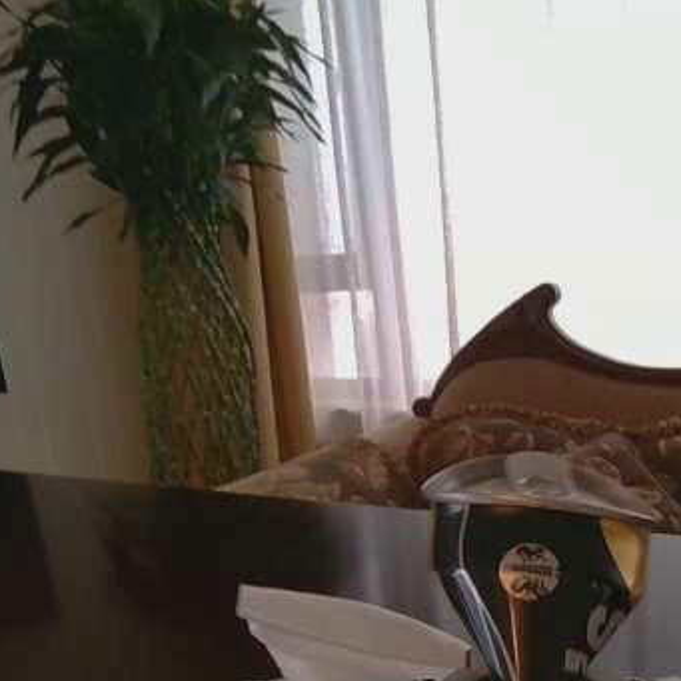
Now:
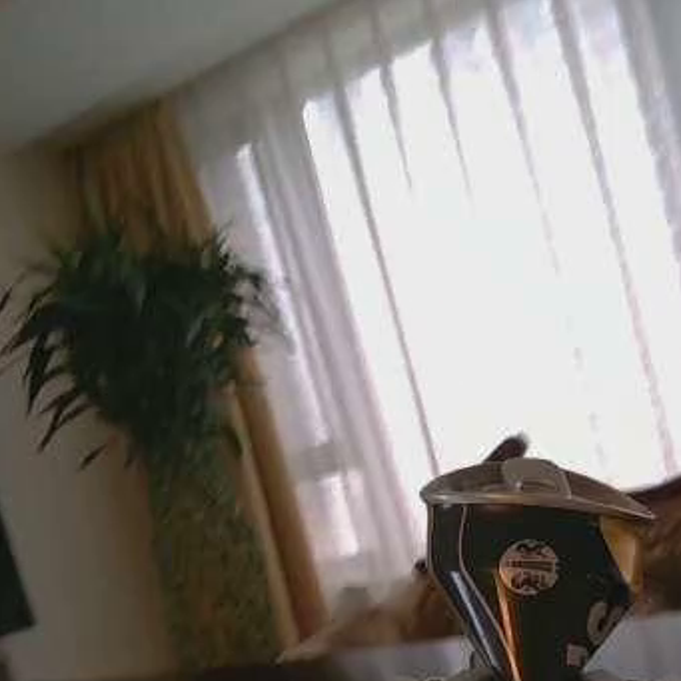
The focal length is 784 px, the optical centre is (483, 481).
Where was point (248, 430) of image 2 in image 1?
[257, 221]
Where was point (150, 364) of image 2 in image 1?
[158, 123]
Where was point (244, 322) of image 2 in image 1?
[272, 93]
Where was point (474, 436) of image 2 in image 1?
[500, 276]
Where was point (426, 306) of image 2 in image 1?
[475, 119]
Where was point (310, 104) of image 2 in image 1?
out of view
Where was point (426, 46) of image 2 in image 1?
out of view
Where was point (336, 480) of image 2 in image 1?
[345, 295]
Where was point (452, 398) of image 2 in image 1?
[484, 230]
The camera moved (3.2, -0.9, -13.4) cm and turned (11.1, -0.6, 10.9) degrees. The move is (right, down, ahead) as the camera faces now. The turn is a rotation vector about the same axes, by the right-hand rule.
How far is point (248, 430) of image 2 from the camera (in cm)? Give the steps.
Same point in image 1: (257, 221)
Lens distortion: small
Without the rotation = (257, 221) rotated by (-11.1, 0.6, -10.9) degrees = (245, 425)
Parallax in y = 425 - 430 = -5 px, too small to triangulate
Depth by eye ≈ 281.5 cm
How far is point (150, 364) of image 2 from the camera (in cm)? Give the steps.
Same point in image 1: (158, 123)
Lens distortion: small
Without the rotation = (158, 123) rotated by (-11.1, 0.6, -10.9) degrees = (142, 355)
Parallax in y = 355 - 364 = -9 px, too small to triangulate
Depth by eye ≈ 204.3 cm
